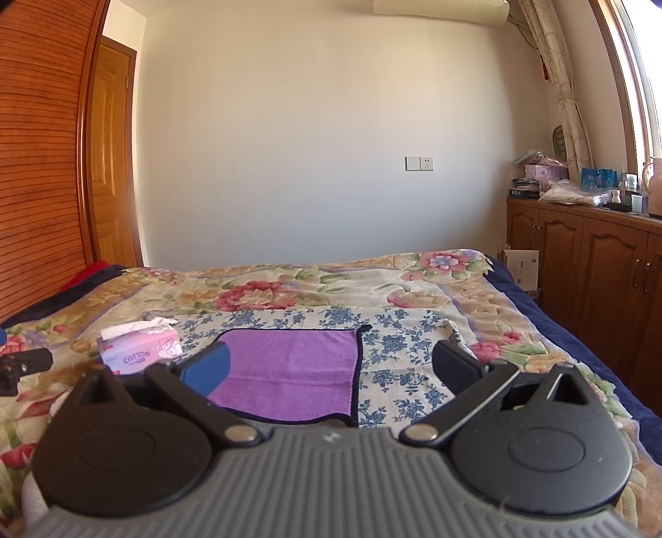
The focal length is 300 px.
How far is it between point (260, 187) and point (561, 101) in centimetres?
189.0

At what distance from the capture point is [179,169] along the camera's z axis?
1795mm

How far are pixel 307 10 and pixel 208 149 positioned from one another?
1.148 meters

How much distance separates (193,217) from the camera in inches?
74.05

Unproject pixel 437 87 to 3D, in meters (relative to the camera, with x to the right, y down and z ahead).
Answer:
(0.644, -1.126, 1.560)

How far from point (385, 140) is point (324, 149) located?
369 mm

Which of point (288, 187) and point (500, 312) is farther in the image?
point (288, 187)

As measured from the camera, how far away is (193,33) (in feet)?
4.977

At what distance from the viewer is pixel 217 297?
906 mm

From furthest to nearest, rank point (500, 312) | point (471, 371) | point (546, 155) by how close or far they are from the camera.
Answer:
point (546, 155)
point (500, 312)
point (471, 371)

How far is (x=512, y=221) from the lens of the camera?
1648mm

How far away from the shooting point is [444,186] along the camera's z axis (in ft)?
5.649

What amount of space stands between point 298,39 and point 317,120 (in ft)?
1.946

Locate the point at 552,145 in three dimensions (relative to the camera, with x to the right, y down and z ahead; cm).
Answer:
(150.3, -85.2, 155.8)

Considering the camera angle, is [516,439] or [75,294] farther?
[75,294]

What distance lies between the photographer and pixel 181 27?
1.502 metres

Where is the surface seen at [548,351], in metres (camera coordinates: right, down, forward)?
(0.416, 0.156, 0.467)

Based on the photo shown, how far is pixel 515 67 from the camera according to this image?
4.721 ft

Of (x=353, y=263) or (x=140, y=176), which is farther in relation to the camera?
(x=140, y=176)

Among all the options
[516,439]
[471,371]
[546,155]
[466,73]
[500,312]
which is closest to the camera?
[516,439]

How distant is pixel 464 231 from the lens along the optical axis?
5.838 ft

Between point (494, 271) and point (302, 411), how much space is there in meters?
0.832

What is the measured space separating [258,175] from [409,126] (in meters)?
0.965
